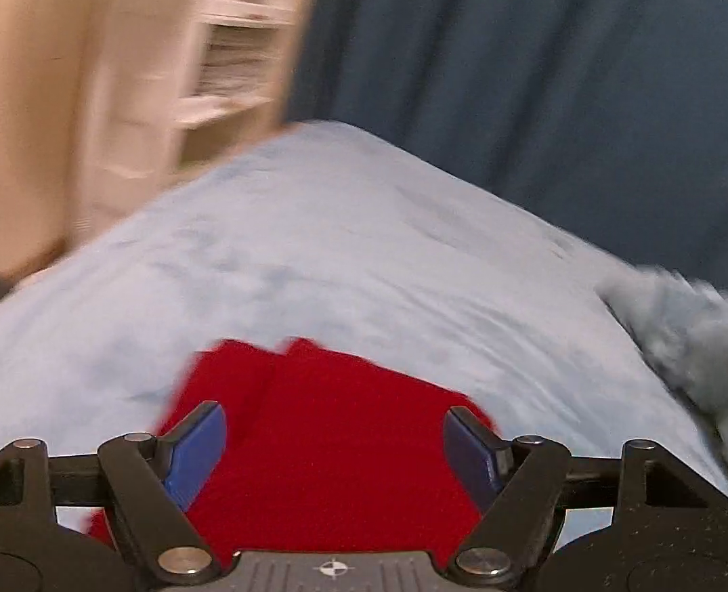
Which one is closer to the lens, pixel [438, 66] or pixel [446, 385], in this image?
pixel [446, 385]
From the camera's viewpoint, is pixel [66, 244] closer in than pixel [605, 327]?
nope
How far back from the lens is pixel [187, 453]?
~10.5 centimeters
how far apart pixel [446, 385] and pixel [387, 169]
~68.1 centimeters
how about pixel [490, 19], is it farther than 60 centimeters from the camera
yep
